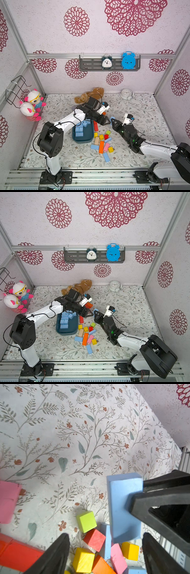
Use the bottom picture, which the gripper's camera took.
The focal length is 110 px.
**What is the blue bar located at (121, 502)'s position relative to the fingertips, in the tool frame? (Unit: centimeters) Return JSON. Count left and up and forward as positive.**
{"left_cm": -1.2, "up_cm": 2.9, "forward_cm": 1.1}

